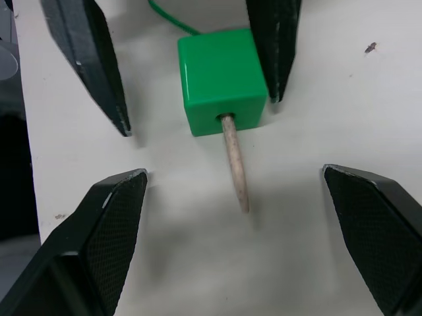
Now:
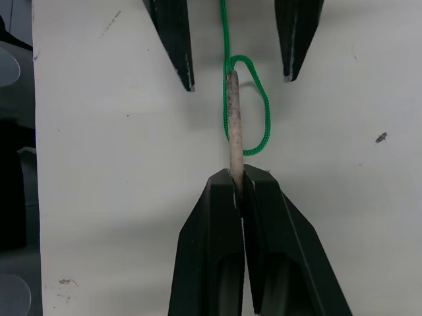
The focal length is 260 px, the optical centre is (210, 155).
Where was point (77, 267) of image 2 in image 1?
[71, 204]
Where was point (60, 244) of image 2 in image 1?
[53, 184]
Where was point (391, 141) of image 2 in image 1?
[382, 51]
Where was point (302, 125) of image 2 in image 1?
hidden
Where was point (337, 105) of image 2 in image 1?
[321, 24]
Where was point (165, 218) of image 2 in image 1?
[156, 148]
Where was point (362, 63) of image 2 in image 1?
out of view
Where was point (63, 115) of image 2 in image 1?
[48, 66]
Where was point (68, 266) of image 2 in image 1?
[62, 205]
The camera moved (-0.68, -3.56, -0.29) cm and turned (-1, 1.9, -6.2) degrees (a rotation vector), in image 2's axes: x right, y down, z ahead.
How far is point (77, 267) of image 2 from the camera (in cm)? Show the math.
In image 1: (71, 204)
Lens distortion: small
Without the rotation = (71, 204) rotated by (1, -1.9, 6.2) degrees = (56, 184)
Disparity in y = 184 − 267 = -83 px
Pixels from centre = 184 − 155 = 29 px
Depth = (focal length × move down − pixels from centre × move ahead) ÷ disparity = (260 × (-3.56) − 29 × (-0.29)) ÷ (-83) = (-925.6 − (-8.41)) ÷ (-83) = -917.19 ÷ (-83) = 11.1 cm
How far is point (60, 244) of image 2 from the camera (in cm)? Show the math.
In image 1: (53, 184)
Lens distortion: small
Without the rotation = (53, 184) rotated by (1, -1.9, 6.2) degrees = (39, 162)
Disparity in y = 162 − 244 = -82 px
Pixels from centre = 162 − 155 = 7 px
Depth = (focal length × move down − pixels from centre × move ahead) ÷ disparity = (260 × (-3.56) − 7 × (-0.29)) ÷ (-82) = (-925.6 − (-2.03)) ÷ (-82) = -923.57 ÷ (-82) = 11.3 cm
